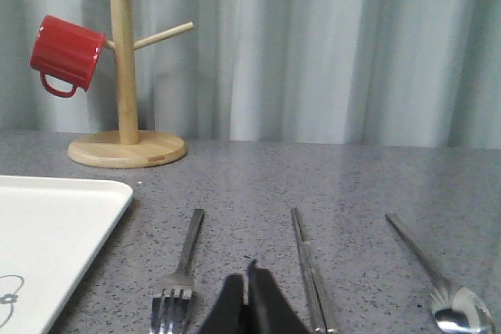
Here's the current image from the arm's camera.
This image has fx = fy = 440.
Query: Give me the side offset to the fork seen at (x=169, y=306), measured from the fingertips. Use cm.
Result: Roughly 4.8 cm left.
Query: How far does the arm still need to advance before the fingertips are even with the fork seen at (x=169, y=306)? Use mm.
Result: 136 mm or so.
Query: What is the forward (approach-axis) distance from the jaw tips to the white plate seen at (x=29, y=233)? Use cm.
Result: Still 22.9 cm.
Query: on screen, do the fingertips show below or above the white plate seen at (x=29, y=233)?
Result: In the shot, the fingertips are below the white plate seen at (x=29, y=233).
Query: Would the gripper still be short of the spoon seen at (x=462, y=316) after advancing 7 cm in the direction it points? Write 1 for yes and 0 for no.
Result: 1
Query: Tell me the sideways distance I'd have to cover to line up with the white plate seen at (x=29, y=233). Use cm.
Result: Around 17.7 cm left.
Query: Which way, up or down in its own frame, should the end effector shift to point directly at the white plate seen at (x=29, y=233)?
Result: It's down.
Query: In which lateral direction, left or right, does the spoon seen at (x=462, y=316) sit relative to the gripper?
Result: Right, I think.
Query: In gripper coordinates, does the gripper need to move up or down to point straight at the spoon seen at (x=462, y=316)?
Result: Move the gripper down.
